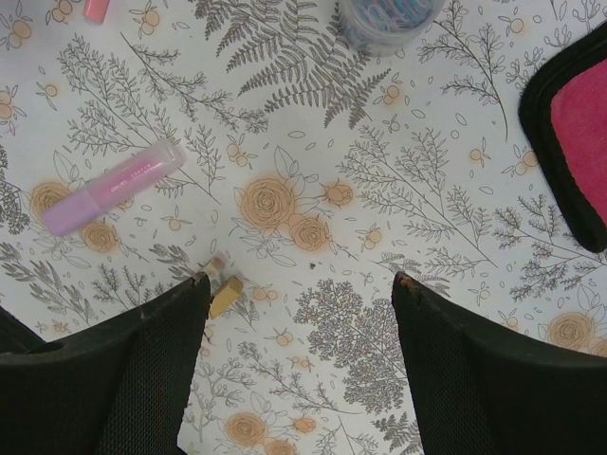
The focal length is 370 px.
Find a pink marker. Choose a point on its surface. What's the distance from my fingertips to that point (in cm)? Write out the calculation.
Where the fingertips would meet: at (300, 279), depth ≈ 14.9 cm
Pink marker: at (134, 175), depth ≈ 27.4 cm
Forward = object depth - fingertip depth = 27.4 - 14.9 = 12.5 cm
Right of the fingertips ≈ -12.4 cm
Down from the fingertips ≈ -6.0 cm
Distance = √(forward² + right² + down²) = √(12.5² + (-12.4)² + (-6.0)²) = 18.6 cm
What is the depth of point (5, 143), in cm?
28.5
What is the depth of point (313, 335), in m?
0.323
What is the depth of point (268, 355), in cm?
33.0
